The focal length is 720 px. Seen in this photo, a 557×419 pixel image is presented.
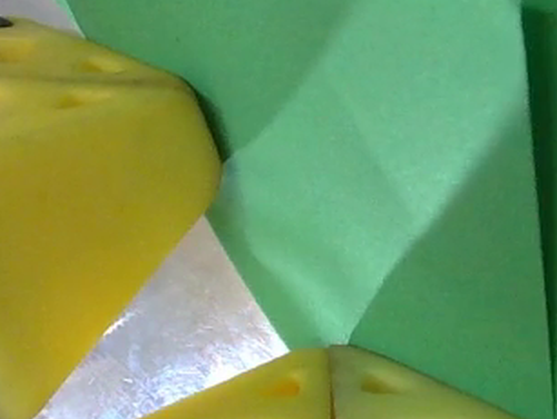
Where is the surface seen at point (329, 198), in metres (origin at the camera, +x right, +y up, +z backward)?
(0.006, 0.001, -0.080)

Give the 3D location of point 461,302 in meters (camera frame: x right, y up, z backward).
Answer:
(0.018, -0.009, -0.071)

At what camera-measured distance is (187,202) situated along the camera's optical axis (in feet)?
0.294

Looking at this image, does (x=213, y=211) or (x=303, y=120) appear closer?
(x=303, y=120)

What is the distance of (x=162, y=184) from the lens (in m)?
0.086

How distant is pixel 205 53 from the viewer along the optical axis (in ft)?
0.277

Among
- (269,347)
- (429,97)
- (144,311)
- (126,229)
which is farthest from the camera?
(144,311)

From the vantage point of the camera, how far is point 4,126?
0.249ft

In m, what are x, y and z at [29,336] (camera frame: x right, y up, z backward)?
(-0.026, -0.013, -0.079)

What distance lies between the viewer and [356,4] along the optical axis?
64 millimetres

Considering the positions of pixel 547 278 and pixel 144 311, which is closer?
pixel 547 278

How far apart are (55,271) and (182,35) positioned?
0.102ft

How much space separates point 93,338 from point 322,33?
0.044 meters

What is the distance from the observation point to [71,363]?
84mm

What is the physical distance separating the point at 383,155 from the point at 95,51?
48 mm

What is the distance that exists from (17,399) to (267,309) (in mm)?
35

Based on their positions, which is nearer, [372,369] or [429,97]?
[429,97]

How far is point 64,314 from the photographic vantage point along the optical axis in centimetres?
8.1

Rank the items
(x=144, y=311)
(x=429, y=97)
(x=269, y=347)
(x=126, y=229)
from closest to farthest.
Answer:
(x=429, y=97), (x=126, y=229), (x=269, y=347), (x=144, y=311)

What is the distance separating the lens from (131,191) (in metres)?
0.084

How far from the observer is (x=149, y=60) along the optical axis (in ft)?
0.313

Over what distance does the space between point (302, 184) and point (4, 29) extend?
0.172 feet

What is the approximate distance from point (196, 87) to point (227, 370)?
0.056 meters
